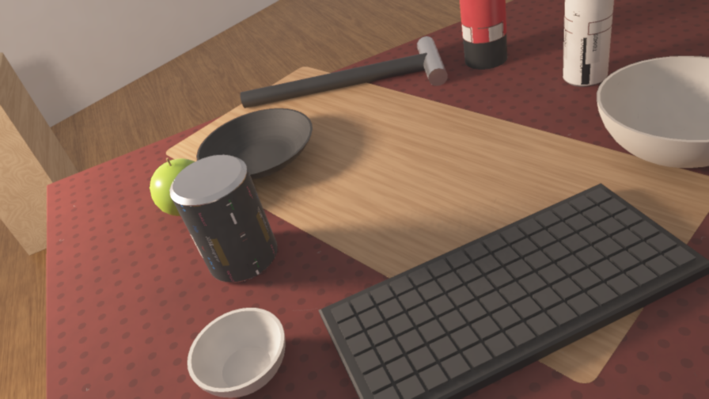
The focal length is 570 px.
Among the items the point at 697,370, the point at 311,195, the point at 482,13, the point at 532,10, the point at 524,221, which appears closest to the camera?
the point at 697,370

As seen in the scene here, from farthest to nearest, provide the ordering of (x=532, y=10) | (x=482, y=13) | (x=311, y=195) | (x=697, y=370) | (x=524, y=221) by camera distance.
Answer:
(x=532, y=10) > (x=482, y=13) > (x=311, y=195) > (x=524, y=221) > (x=697, y=370)

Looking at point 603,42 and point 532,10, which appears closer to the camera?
point 603,42

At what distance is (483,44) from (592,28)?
15.5 cm

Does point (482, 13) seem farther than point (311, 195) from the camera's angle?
Yes

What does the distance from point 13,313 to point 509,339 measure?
2.112 meters

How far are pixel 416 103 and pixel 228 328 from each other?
1.351ft

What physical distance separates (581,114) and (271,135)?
0.393 m

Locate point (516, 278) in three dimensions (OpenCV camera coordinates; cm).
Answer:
(13.7, 6.7, 48.1)

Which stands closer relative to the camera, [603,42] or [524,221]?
[524,221]

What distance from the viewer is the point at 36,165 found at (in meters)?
2.120

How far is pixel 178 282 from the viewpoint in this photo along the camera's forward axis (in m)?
0.588

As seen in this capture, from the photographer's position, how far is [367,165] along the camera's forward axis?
2.228 ft

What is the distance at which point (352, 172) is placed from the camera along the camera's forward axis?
2.212 ft

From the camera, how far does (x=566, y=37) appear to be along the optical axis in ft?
2.270

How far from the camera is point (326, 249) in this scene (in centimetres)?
58.0

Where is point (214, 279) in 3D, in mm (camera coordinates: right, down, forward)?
(-143, 81, 581)

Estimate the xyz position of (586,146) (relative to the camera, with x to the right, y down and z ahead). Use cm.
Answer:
(25.5, -5.8, 62.3)

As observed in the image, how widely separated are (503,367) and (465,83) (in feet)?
1.513

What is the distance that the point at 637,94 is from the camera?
629 millimetres

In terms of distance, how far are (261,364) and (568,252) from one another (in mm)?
280

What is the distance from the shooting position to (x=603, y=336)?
0.441 m

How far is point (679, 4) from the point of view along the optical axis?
0.835m
